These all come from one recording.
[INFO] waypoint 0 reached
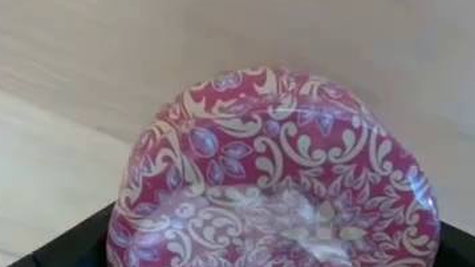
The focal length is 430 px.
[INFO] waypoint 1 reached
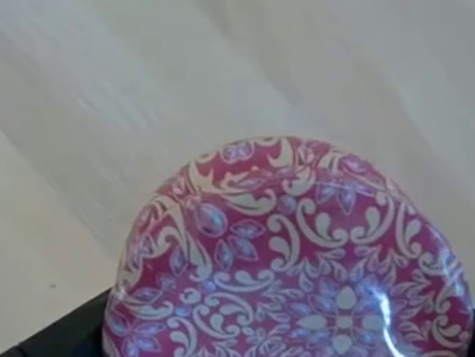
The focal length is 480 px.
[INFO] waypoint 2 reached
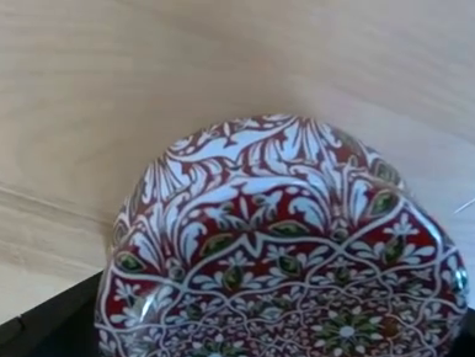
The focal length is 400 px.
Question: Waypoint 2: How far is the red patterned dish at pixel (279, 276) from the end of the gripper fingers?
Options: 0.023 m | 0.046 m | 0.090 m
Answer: 0.046 m

